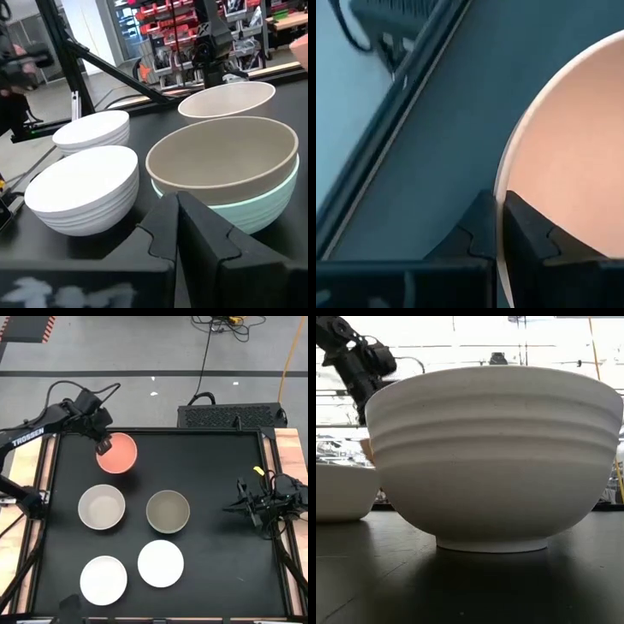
[request] Estimate the true distance between the mint bowl located at 263,208 and the spot at pixel 62,213. Measure in metres. Reply in plain English.
[reply] From the mint bowl located at 263,208 to the spot at pixel 62,213 it is 0.196 m.
[request] Please give distance of the spot at pixel 144,184 from the spot at pixel 217,223. Measure in metres. Reply in plain English.
[reply] The estimated distance from the spot at pixel 217,223 to the spot at pixel 144,184 is 0.298 m.
[request] Between the spot at pixel 298,107 and the spot at pixel 21,292, what's the distance? Measure in metres. Reply in plain English.
[reply] The spot at pixel 298,107 and the spot at pixel 21,292 sit about 0.456 m from each other.
[request] Which is nearest the camera out of the spot at pixel 62,213 and the mint bowl located at 263,208? Reply in plain English.
[reply] When the spot at pixel 62,213 and the mint bowl located at 263,208 are compared by distance to the camera, the closer is the mint bowl located at 263,208.
